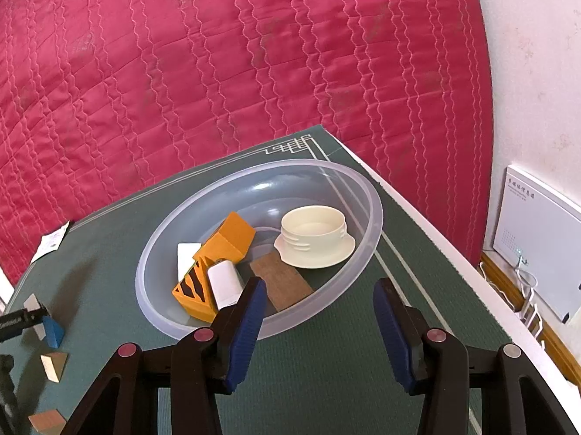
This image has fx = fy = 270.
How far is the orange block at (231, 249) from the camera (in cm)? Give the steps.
True size ≈ 3.2 cm
Edges: (212, 233), (242, 259)
Apparent size = √((242 − 212)² + (259 − 233)²) = 40 px
Distance = focal length × true size / apparent size = 270 × 3.2 / 40 = 21.6 cm
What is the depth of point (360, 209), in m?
0.227
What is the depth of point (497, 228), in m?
0.752
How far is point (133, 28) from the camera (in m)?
0.322
